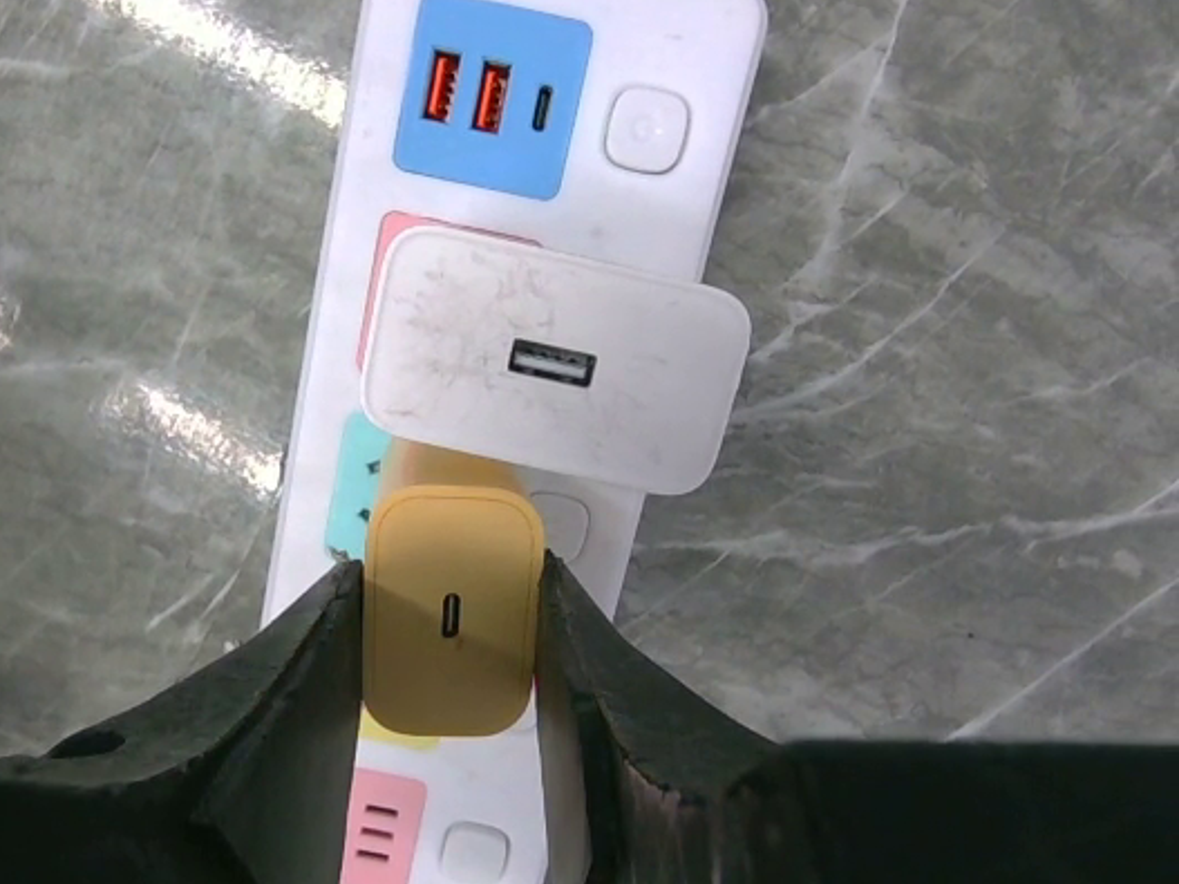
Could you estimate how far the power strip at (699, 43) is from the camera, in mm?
about 168 millimetres

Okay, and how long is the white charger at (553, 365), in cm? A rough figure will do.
about 5 centimetres

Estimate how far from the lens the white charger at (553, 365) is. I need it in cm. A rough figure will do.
about 13 centimetres

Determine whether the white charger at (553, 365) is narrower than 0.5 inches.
no

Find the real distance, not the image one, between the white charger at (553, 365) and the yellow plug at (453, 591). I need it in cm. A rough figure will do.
about 4 centimetres

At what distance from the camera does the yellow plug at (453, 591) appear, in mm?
about 136 millimetres

